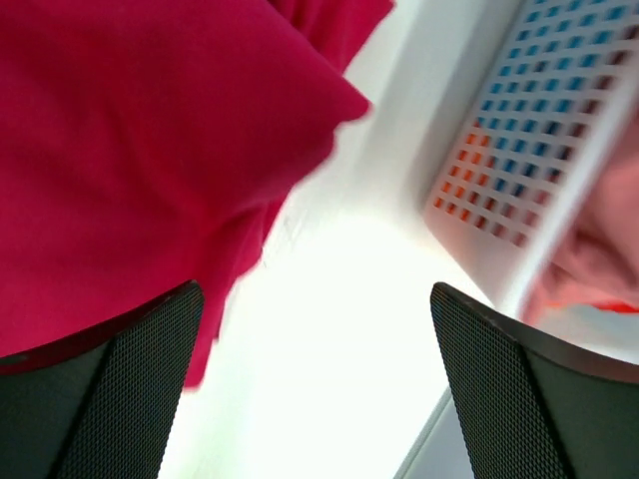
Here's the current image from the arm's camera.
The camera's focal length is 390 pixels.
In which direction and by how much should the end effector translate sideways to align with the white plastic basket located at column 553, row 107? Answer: right 11 cm
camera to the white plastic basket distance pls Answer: about 18 cm
